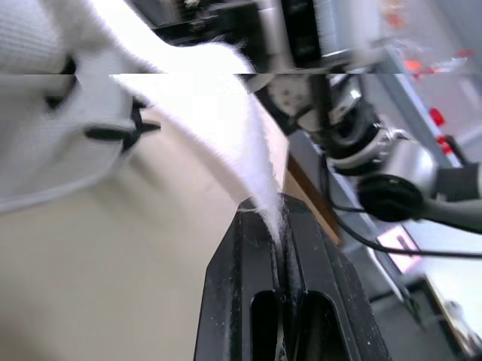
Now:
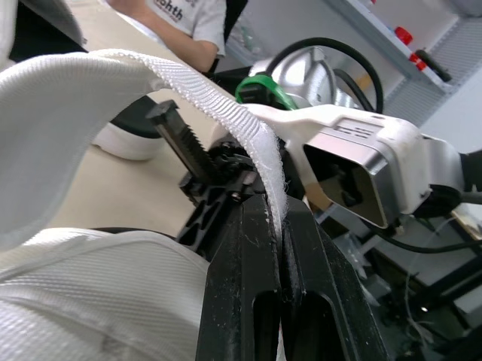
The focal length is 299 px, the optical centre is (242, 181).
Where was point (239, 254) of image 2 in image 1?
on the gripper
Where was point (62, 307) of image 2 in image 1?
out of view
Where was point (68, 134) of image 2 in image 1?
out of view
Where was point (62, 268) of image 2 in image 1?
out of view
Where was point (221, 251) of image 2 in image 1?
on the gripper
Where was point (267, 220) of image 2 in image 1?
on the gripper
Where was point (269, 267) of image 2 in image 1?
on the gripper
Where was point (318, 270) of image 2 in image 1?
on the gripper
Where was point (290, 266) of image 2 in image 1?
on the gripper
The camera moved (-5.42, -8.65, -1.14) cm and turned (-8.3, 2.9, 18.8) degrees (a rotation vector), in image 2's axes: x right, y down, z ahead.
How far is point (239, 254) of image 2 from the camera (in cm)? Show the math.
Same point in image 1: it moves with the camera, so can't triangulate
Estimated depth ≈ 6.6 cm
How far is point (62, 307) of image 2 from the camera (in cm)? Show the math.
Same point in image 1: out of view, so can't triangulate
Estimated depth ≈ 8.4 cm
